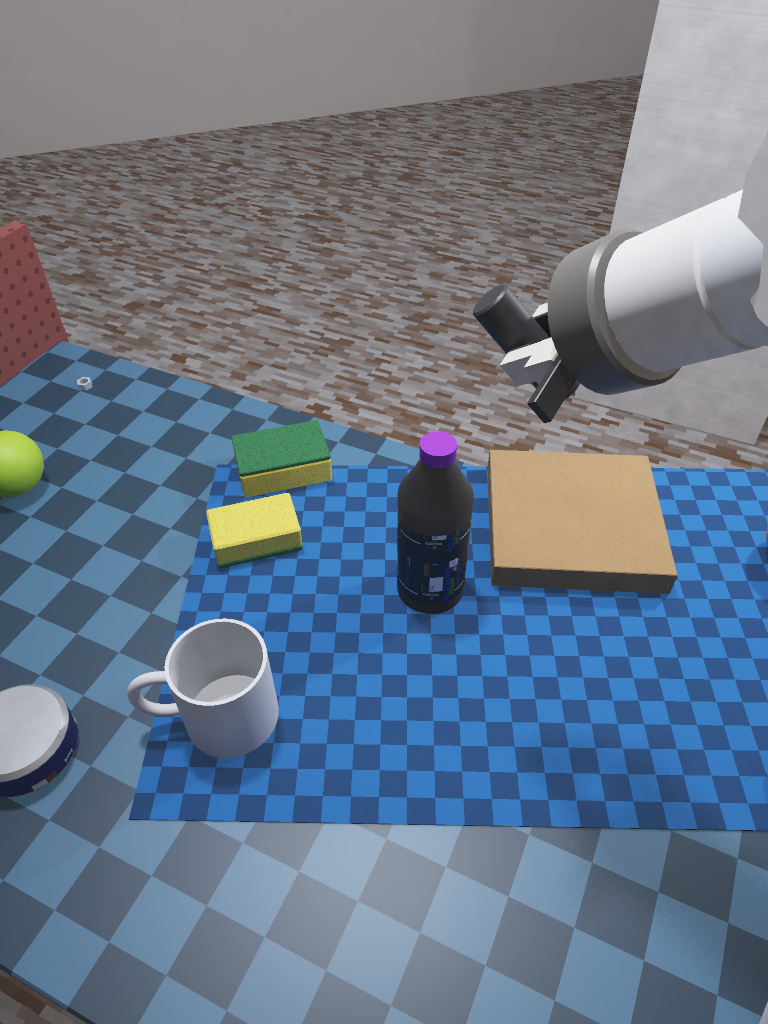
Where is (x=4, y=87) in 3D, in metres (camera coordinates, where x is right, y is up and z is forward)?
(-1.544, 1.727, 3.137)

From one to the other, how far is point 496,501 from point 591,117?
343.4cm

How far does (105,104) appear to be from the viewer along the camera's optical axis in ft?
10.81

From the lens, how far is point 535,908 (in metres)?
0.55

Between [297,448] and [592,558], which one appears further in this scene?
[297,448]

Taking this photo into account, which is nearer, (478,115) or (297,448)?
(297,448)

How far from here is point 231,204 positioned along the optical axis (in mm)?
2986

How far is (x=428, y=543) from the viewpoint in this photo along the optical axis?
25.85 inches

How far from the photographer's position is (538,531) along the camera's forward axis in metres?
0.76

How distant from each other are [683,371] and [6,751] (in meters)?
1.79

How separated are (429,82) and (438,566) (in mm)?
3648

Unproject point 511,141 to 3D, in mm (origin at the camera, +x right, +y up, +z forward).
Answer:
(561, 1629, 3389)

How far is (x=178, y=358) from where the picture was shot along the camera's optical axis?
2287 mm

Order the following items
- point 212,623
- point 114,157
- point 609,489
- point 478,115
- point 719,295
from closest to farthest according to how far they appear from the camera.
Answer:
point 719,295
point 212,623
point 609,489
point 114,157
point 478,115

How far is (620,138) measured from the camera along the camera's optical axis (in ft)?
11.16

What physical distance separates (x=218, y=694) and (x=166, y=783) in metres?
0.08

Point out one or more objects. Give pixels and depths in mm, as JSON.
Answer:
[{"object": "sponge", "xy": [254, 530], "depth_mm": 762}]

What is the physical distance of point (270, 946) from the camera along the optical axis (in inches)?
21.13
